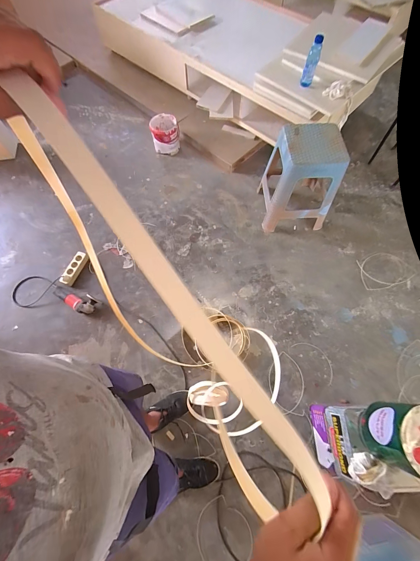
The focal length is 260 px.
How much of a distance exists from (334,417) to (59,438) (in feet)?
3.304

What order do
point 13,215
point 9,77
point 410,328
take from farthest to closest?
point 13,215 → point 410,328 → point 9,77

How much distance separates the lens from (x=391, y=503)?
1.030 meters

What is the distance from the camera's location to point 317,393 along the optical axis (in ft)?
3.973

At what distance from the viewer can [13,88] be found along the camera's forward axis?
0.189 m

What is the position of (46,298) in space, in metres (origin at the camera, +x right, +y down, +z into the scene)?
(-0.878, 0.097, 1.380)

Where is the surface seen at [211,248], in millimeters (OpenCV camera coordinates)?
(9, -191, 1546)

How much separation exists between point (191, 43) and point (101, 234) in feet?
5.896

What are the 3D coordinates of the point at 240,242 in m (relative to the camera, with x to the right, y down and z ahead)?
(0.180, -0.225, 1.539)

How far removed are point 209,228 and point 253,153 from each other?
77.7 cm

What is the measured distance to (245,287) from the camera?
1.434m

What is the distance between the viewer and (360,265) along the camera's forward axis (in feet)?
5.046

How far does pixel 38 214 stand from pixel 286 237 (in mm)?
1562

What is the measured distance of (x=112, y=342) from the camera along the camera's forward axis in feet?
4.248

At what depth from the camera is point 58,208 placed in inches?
66.96

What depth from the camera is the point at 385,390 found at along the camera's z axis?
1231 millimetres

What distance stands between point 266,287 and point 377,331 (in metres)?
0.613

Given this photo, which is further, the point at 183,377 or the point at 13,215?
the point at 13,215

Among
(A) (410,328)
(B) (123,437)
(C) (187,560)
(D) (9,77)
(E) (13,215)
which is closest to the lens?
(D) (9,77)

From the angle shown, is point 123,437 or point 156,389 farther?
point 156,389

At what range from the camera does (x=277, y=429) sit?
0.196m

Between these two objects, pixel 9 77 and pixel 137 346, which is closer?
pixel 9 77

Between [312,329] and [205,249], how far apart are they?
0.741 metres
